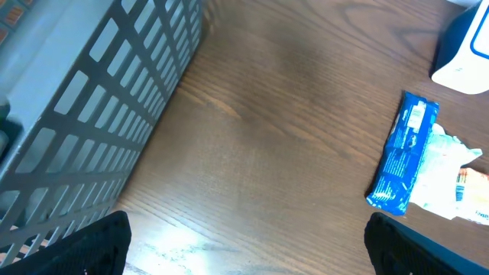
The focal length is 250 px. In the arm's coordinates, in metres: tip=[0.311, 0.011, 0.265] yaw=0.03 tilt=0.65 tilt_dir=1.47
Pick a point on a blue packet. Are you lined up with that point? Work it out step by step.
Blue packet: at (387, 198)
Going straight down, the gripper lands at: (226, 196)
Error right in the image ≈ 0.237 m
Error up in the image ≈ -0.001 m
Image right, in the arm's axes = (cos(yaw), sin(yaw)) = (cos(0.03), sin(0.03)) = (1.000, 0.030)
Image up, in the arm's axes = (-sin(yaw), cos(yaw)) = (-0.030, 1.000)
Move = error right · image right + error up · image up = 0.237 · (1.000, 0.030) + (-0.001) · (-0.030, 1.000) = (0.237, 0.006) m
Goal = tip + move = (0.311, 0.011) + (0.237, 0.006) = (0.548, 0.017) m
Distance to move = √(0.237² + 0.006²) = 0.237 m
Lined up (within 0.02 m)? 0.237 ≥ 0.02, so no
